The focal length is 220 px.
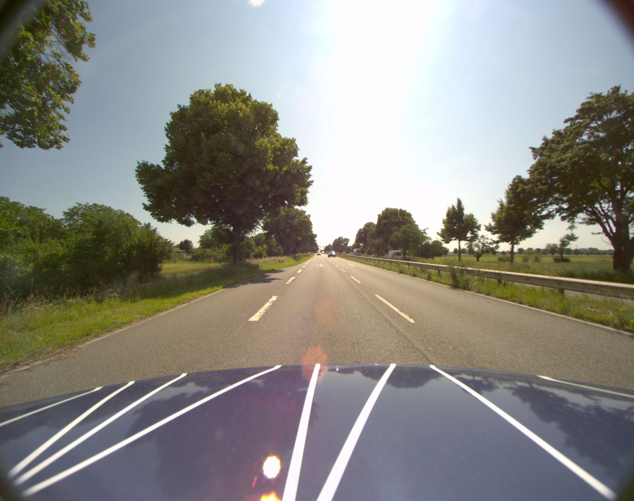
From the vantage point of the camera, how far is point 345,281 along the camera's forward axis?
474 inches

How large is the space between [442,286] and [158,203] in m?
18.3

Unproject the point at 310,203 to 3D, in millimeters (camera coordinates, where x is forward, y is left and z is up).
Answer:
(22682, 837, 5026)

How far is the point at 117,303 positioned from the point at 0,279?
6.81 meters

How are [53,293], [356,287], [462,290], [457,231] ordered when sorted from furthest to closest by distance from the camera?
[457,231], [53,293], [356,287], [462,290]

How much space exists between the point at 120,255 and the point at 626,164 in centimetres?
3149

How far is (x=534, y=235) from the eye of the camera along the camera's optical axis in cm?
2454

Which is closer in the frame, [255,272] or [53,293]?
[53,293]

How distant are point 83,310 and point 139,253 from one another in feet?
45.0

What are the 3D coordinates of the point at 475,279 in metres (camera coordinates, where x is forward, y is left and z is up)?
(8.93, -6.32, -1.05)

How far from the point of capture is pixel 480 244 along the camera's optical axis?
51.4m

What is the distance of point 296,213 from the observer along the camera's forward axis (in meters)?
47.0

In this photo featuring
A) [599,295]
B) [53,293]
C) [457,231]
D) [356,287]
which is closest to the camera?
[599,295]

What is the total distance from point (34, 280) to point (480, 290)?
19878 millimetres

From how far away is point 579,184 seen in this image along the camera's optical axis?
15.2 metres

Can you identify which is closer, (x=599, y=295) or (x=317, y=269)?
(x=599, y=295)

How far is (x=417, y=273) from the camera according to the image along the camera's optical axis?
1307 centimetres

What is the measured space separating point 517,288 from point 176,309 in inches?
452

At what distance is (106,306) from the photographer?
714 centimetres

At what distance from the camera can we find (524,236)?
2478 centimetres

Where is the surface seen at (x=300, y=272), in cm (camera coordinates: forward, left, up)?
(1771, 145, -157)

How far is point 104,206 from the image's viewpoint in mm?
50394

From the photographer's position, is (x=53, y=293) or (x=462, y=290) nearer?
(x=462, y=290)
